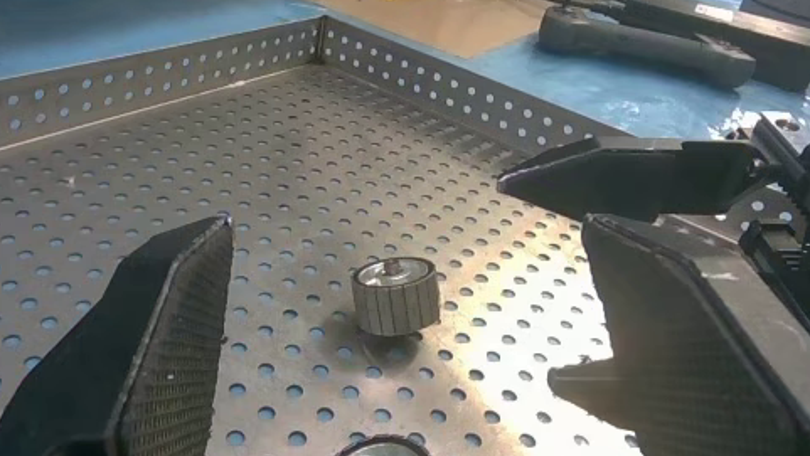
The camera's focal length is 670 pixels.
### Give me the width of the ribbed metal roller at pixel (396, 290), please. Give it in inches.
My estimate is 1.3 inches.

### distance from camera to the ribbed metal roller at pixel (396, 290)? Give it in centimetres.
The depth is 24.6 centimetres.

